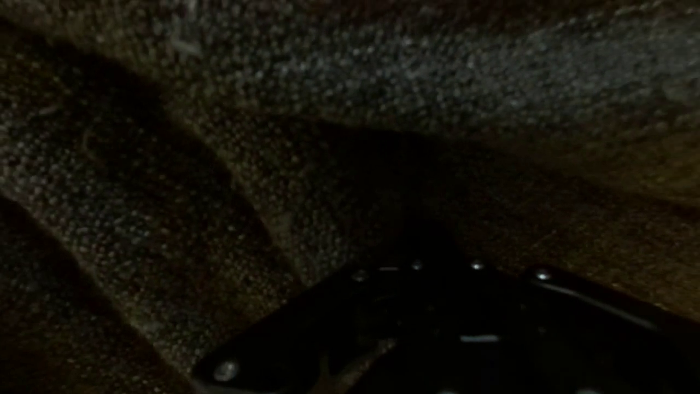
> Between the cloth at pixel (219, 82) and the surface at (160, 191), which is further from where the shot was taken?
surface at (160, 191)
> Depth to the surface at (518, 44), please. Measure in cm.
9.9
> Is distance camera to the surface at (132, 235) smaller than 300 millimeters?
yep
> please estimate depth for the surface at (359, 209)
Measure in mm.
129
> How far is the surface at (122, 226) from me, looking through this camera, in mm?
128
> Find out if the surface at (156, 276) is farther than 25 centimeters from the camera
nope
